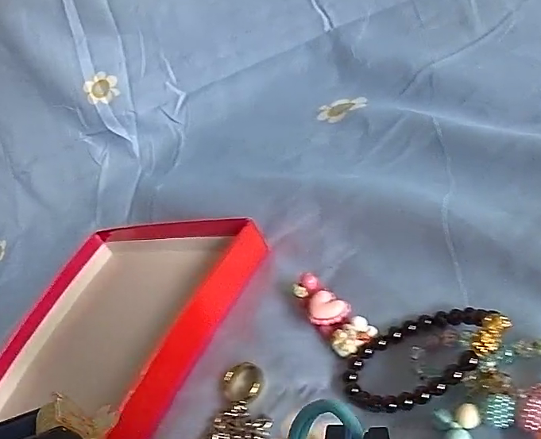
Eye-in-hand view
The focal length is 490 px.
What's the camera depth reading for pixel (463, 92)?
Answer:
34.9 centimeters.
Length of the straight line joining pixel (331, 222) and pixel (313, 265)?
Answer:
3.0 centimeters.
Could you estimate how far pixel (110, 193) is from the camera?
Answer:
58.4 centimeters.
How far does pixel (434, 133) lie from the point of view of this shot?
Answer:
31.0 centimeters.
